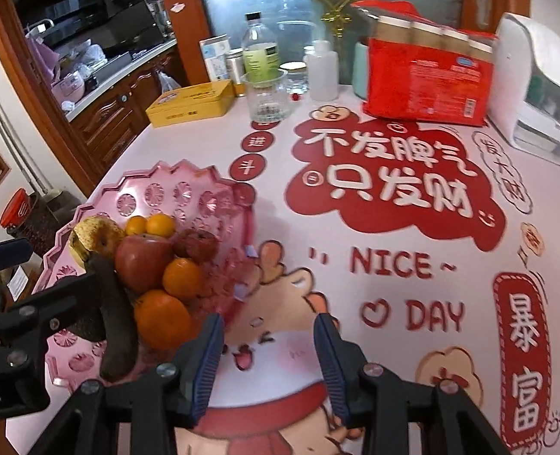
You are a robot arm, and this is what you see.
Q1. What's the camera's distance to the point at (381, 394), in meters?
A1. 0.063 meters

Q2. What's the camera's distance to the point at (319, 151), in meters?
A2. 0.389 meters

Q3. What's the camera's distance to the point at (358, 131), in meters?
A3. 0.417 meters

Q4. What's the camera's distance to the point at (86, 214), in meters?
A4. 0.283 meters

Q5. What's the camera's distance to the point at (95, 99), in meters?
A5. 1.002 meters

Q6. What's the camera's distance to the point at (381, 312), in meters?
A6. 0.229 meters

